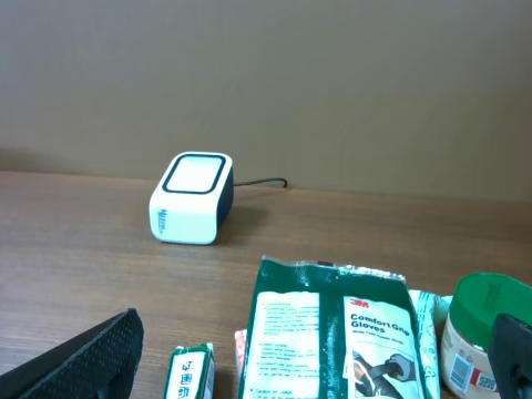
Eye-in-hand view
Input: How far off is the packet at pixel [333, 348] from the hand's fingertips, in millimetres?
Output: 178 mm
